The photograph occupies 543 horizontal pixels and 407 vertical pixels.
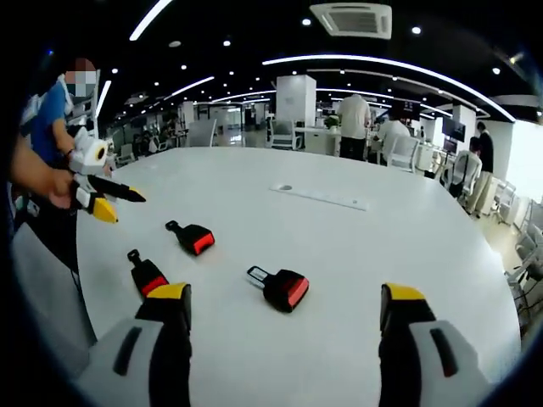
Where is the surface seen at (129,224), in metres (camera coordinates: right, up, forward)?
(-0.409, -0.045, 0.362)

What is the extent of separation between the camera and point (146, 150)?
4.11 metres

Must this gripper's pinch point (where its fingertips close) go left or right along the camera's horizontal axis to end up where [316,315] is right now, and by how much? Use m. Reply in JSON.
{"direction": "right", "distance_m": 0.044}

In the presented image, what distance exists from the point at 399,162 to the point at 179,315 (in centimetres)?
253.5

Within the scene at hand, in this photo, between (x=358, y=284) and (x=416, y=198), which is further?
(x=416, y=198)

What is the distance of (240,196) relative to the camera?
1.667ft

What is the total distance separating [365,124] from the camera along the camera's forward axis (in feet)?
7.10

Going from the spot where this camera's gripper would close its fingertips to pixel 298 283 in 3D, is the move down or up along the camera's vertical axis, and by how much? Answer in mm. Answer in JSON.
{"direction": "down", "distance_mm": 33}

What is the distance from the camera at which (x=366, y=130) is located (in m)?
2.22

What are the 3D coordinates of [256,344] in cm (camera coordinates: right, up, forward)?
(-2.5, -15.6, 15.9)

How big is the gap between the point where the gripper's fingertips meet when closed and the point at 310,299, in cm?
11.8

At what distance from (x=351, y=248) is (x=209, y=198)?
400mm

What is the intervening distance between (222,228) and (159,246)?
14.6 centimetres

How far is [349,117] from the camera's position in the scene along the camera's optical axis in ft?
7.10

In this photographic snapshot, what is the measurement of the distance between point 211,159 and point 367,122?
2.28 meters

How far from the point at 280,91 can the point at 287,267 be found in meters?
5.33

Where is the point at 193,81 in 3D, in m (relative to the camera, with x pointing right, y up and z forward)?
(-2.817, 4.146, 4.295)

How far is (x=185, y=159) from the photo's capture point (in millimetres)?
1017

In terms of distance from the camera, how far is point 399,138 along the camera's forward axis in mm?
1784

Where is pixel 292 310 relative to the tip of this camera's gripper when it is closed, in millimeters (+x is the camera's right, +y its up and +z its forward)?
(13, -67, 72)

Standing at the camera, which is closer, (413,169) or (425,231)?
(425,231)

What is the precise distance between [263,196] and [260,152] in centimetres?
66.7

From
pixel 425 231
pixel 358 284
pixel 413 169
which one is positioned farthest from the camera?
pixel 413 169

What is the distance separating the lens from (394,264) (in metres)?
0.26

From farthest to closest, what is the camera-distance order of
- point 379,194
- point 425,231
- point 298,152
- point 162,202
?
point 298,152, point 379,194, point 162,202, point 425,231

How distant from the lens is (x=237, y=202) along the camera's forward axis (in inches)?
18.67

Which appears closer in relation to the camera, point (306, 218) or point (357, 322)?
point (357, 322)
